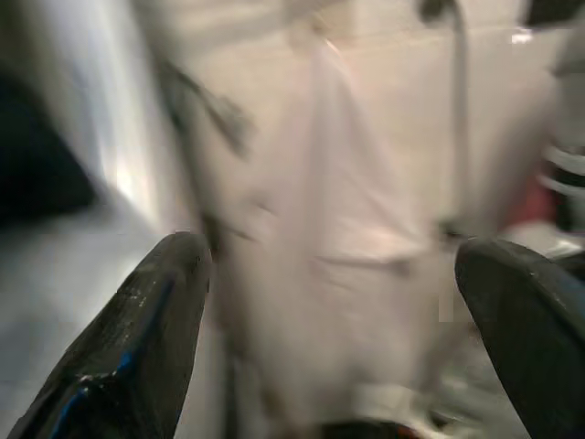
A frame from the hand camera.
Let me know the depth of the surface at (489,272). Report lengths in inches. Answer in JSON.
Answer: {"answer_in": 3.3}
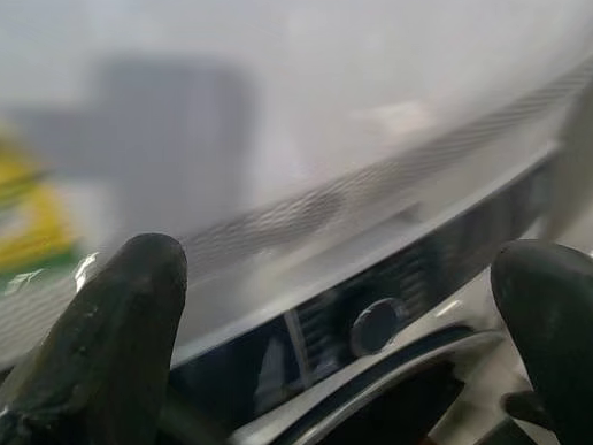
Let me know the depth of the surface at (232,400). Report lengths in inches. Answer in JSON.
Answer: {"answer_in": 13.2}
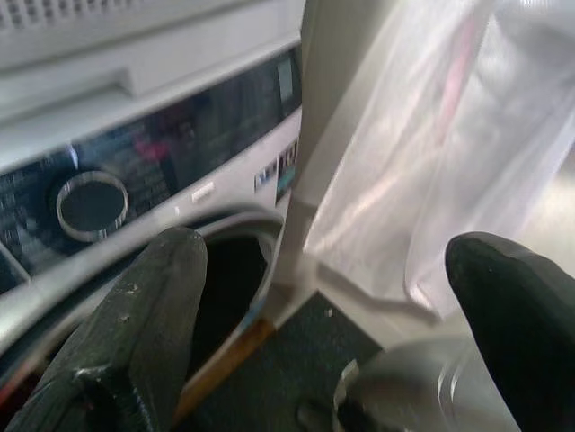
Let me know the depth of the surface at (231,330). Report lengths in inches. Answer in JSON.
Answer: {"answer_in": 25.6}
